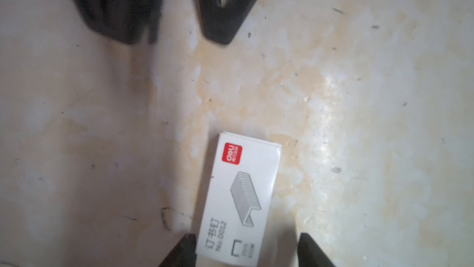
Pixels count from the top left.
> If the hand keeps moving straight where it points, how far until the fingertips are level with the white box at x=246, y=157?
I'd say 13 millimeters.
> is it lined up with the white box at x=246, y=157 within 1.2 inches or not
no
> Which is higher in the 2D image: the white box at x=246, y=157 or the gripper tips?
The white box at x=246, y=157 is higher in the 2D image.
